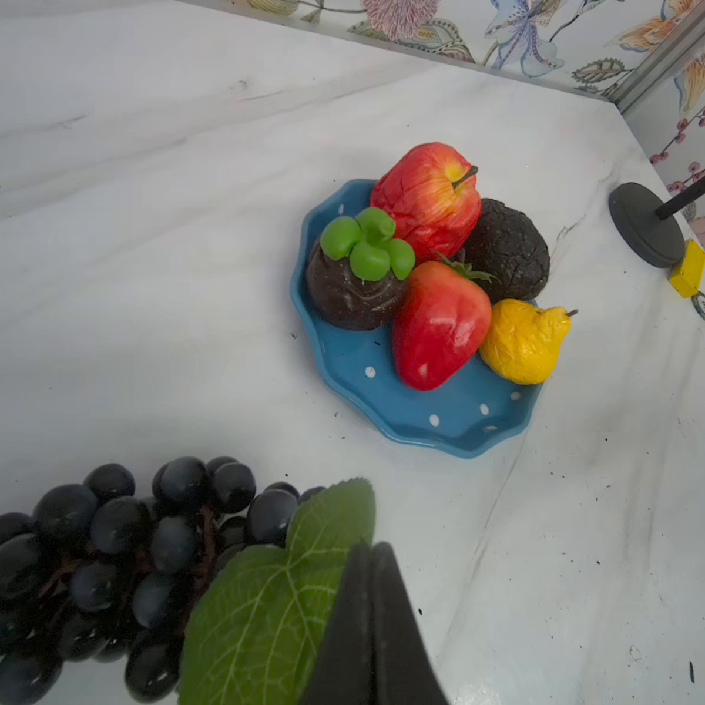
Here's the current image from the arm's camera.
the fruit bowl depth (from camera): 26.5 centimeters
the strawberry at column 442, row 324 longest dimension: 7.6 centimeters
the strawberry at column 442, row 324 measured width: 5.2 centimeters
